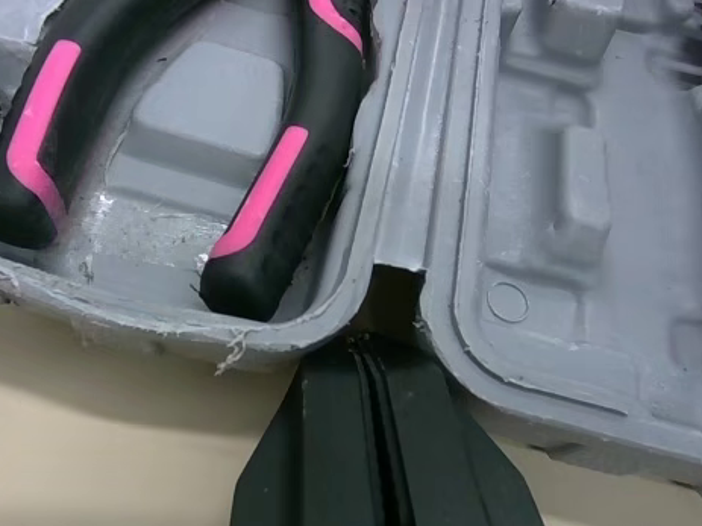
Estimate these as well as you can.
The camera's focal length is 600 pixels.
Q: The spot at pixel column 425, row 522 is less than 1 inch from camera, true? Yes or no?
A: No.
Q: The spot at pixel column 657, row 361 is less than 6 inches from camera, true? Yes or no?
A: Yes.
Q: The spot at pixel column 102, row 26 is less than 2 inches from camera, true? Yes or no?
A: No.
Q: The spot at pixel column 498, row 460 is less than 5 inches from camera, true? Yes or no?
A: Yes.
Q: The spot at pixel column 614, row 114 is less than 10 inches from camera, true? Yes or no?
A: Yes.
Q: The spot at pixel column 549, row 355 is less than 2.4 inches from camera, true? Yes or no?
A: No.
